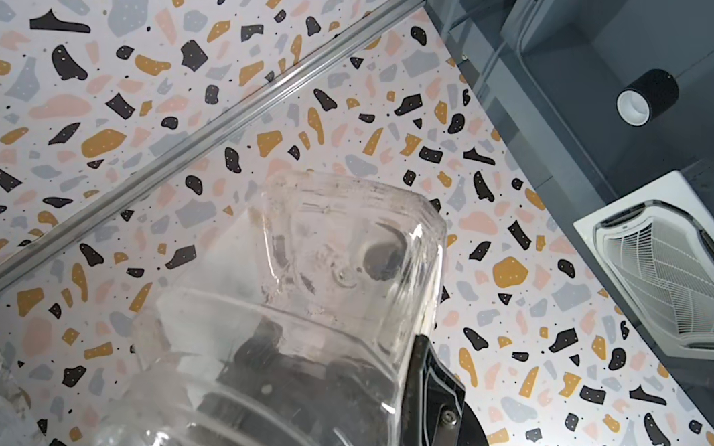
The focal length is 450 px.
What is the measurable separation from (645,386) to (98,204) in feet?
3.299

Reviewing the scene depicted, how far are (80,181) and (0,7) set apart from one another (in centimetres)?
31.3

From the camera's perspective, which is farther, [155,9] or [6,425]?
[6,425]

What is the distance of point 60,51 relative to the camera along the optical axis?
0.521 meters

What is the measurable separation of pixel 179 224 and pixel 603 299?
0.774 m

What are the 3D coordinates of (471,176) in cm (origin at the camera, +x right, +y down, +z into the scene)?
(21.1, -7.6, 85.9)

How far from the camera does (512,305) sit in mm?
815

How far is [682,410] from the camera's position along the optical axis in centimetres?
78.9

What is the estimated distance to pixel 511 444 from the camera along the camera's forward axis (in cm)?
75.9

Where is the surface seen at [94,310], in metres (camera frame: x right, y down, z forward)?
(-0.454, 0.144, 0.750)

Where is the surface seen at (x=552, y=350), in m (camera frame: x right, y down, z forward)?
(0.344, 0.216, 0.802)

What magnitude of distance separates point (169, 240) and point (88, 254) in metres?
0.142

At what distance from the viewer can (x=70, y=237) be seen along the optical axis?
764mm

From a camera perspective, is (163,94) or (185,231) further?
(185,231)

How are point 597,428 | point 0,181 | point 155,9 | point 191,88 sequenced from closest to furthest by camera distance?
1. point 155,9
2. point 0,181
3. point 191,88
4. point 597,428

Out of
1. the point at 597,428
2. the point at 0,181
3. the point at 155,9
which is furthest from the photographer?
the point at 597,428

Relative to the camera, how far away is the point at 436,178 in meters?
0.852

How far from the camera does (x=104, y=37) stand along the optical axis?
1.788ft

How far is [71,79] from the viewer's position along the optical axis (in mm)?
558

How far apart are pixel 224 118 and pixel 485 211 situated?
1.643 ft

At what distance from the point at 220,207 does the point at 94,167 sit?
0.205m

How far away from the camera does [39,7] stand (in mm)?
469

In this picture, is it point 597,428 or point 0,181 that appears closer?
point 0,181
